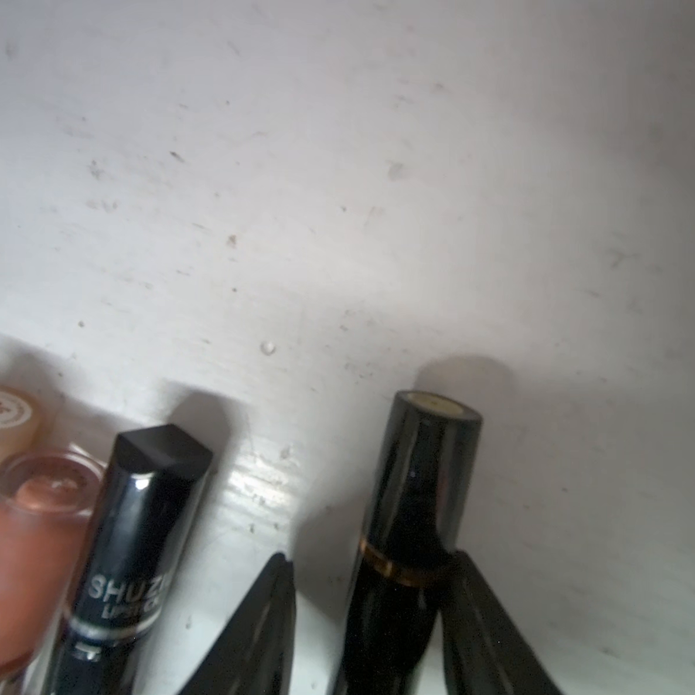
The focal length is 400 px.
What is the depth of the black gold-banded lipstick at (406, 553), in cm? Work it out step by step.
True size ≈ 1.9 cm
Edges: (360, 543), (452, 563)
Size in pixels = sqrt((452 - 360)^2 + (563 - 543)^2) = 94 px
Distance from the camera = focal length * true size / size in pixels = 400 * 1.9 / 94 = 8.1 cm
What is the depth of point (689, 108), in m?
0.083
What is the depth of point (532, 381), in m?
0.091
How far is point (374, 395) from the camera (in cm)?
9.3
